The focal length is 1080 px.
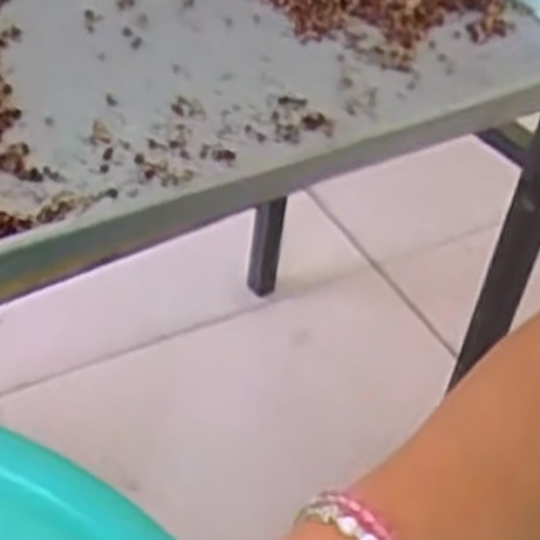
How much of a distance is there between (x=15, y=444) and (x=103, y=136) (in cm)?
21.3

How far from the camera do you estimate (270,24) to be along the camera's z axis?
2.403 ft

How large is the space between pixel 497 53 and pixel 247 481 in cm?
86.1

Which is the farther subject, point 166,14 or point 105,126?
point 166,14

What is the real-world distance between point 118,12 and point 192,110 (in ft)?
0.40

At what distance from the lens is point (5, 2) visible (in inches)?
28.23

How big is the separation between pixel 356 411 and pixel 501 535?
1.14 m

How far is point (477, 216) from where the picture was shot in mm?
1803

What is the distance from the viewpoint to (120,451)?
141.1 cm

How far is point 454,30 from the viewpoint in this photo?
72.5 cm

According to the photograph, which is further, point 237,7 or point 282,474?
point 282,474

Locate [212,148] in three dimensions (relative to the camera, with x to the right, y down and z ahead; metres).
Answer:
(-0.033, -0.069, 0.617)

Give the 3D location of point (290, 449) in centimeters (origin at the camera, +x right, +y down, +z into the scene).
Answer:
(2.6, 24.1, 147.4)

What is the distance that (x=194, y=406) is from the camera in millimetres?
1448

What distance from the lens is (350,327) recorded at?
5.124 ft

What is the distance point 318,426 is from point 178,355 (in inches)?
8.41

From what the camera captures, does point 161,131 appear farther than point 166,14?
No

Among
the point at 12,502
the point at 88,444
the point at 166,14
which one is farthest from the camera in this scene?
the point at 88,444

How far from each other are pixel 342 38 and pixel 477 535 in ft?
1.41

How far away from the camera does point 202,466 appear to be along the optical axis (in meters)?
1.44

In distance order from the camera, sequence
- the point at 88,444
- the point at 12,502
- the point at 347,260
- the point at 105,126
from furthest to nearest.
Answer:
1. the point at 347,260
2. the point at 88,444
3. the point at 105,126
4. the point at 12,502

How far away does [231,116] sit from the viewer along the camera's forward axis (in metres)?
0.65

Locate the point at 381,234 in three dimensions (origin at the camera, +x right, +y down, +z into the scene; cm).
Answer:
(17.3, -5.6, 173.7)
